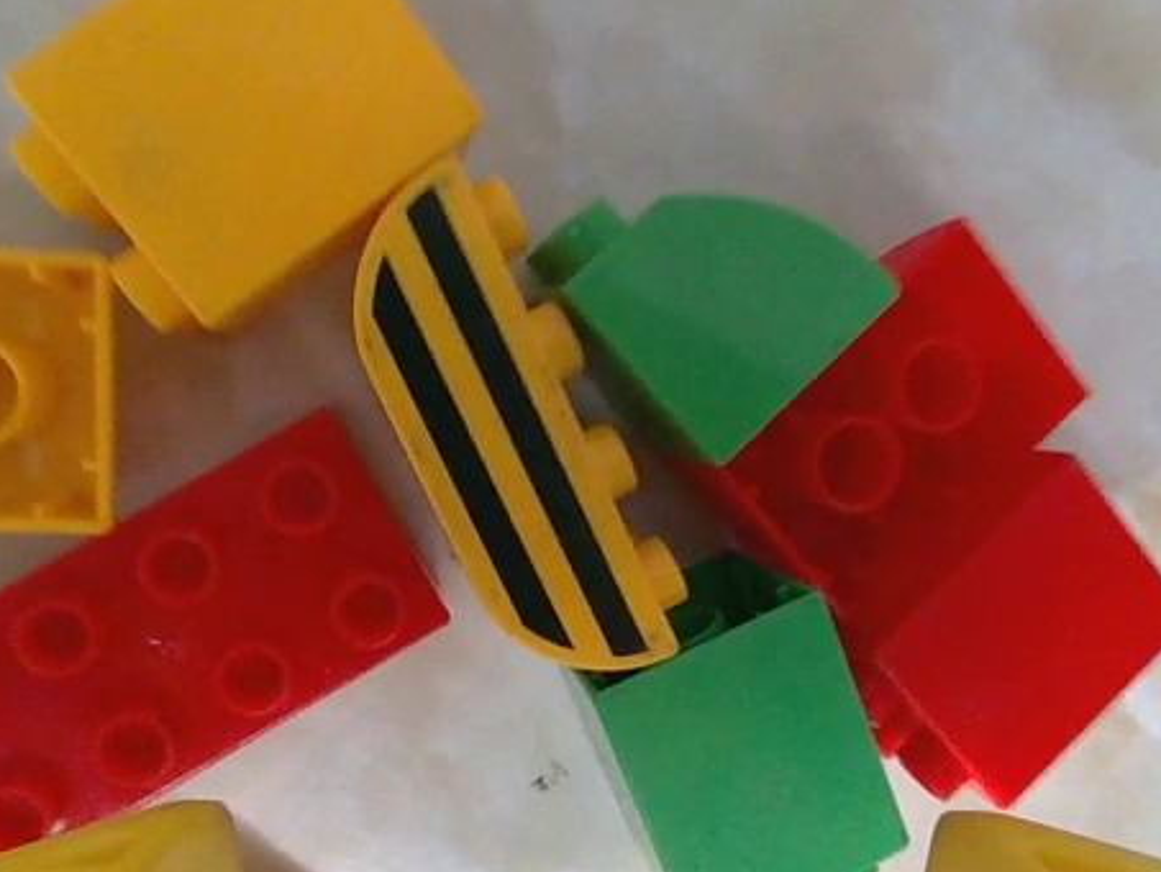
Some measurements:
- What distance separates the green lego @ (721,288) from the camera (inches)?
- Approx. 4.7 in.
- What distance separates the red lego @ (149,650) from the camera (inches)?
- Approx. 4.7 in.
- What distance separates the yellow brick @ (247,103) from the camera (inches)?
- Approx. 4.2 in.
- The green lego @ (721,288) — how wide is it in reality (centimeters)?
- Approx. 2.8 cm.
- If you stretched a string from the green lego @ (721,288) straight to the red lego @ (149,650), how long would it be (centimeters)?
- Approx. 8.1 cm.
